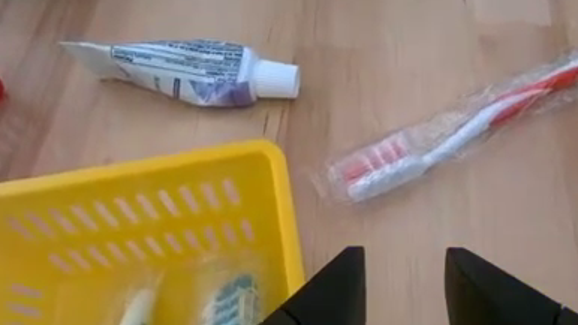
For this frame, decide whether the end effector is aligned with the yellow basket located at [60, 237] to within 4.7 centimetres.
No.
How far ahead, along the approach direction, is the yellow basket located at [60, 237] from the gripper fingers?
About 0.052 metres.
